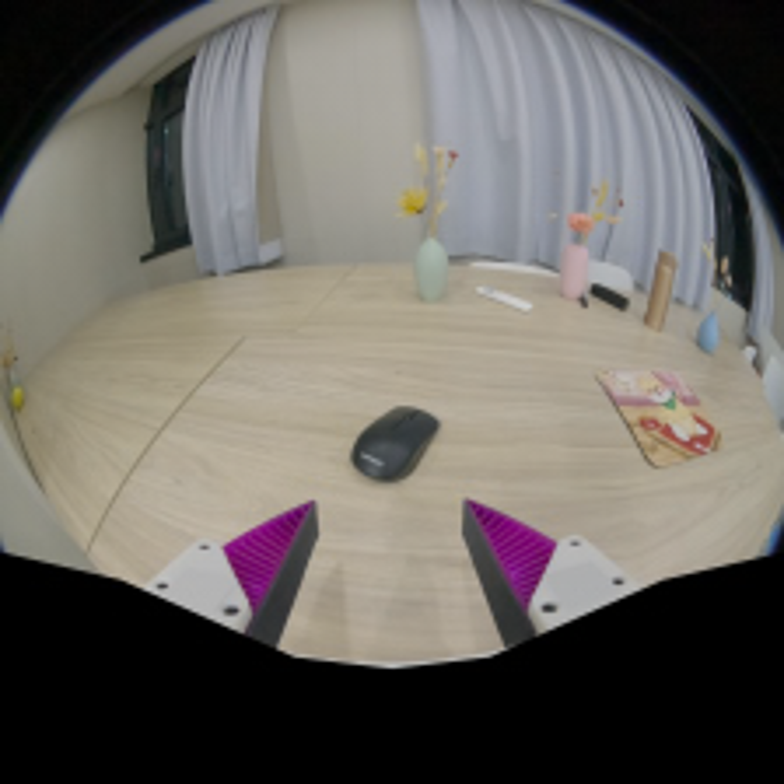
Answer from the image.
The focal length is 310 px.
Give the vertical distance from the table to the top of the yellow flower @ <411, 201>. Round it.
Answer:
about 23 centimeters
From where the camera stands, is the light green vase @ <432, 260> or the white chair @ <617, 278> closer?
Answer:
the light green vase
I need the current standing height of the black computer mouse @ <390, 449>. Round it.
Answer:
about 3 centimeters
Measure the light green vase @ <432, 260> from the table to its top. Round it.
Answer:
about 13 centimeters
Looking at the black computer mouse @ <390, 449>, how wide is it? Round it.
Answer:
about 5 centimeters
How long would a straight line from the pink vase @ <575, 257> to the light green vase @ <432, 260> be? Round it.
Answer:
about 37 centimeters
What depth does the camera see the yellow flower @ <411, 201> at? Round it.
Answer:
about 50 centimeters
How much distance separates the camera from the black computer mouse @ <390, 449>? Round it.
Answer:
about 28 centimeters
